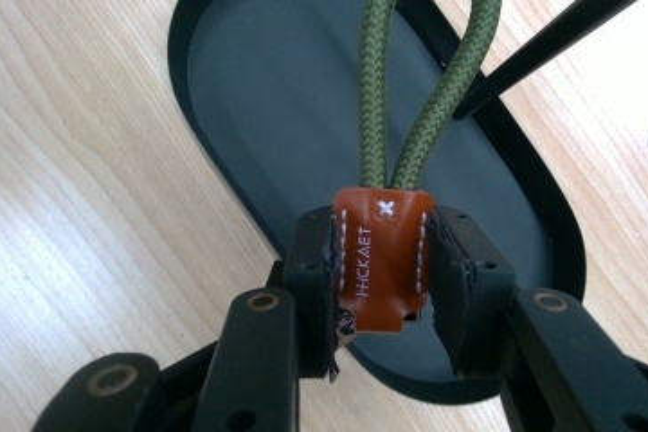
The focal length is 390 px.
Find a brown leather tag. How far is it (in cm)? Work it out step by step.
Position in the image: (382, 215)
Edge pixels: (383, 189), (383, 332)
Size in the image = 332 − 189 = 143 px
True size ≈ 3.1 cm
Depth = focal length × true size ÷ size in the image = 390 × 3.1 ÷ 143 = 8.5 cm
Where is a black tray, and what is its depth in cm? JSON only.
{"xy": [263, 53], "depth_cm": 24.2}
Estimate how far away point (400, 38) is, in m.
0.25
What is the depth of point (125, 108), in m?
0.23
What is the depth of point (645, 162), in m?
0.26
